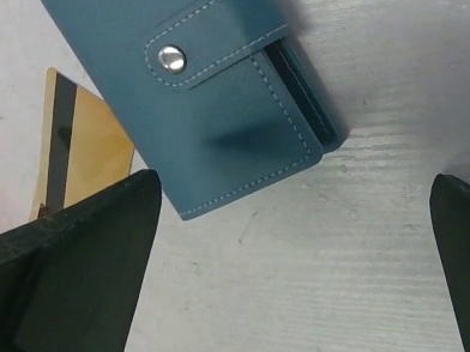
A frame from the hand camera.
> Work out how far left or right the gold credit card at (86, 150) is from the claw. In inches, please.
left 3.9
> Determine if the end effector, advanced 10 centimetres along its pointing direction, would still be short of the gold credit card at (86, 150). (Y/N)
N
